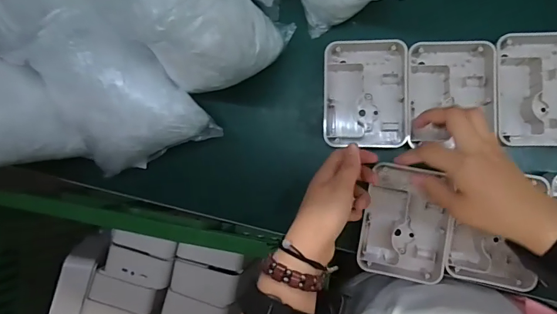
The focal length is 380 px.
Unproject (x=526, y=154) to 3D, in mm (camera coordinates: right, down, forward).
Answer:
(302, -2, 439)

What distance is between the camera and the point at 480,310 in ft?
1.200

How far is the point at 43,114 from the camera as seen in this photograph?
494 mm

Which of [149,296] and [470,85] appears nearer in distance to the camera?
[470,85]

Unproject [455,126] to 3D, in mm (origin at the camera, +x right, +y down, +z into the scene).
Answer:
(155, -26, 320)

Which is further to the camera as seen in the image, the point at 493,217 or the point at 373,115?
the point at 373,115

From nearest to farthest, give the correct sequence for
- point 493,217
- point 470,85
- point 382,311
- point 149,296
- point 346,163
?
point 493,217 → point 346,163 → point 382,311 → point 470,85 → point 149,296

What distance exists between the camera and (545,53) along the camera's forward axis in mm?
427

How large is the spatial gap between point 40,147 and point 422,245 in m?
0.476

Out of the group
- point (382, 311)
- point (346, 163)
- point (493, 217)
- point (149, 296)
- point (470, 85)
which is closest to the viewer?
point (493, 217)

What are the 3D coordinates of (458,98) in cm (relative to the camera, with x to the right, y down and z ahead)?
(22.6, -7.3, 45.8)

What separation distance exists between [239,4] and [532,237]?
34.4 cm

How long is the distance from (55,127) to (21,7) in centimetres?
14.4

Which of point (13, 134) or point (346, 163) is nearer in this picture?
point (346, 163)

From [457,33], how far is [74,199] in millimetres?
636

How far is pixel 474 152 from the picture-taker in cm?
31.1

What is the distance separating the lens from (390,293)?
0.431 m

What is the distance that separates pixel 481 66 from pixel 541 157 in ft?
0.432

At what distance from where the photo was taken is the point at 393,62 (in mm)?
468

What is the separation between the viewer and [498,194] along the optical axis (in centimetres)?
29.6

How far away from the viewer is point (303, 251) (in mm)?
325

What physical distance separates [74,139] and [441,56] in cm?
48.6

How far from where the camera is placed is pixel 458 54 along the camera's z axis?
0.451 meters
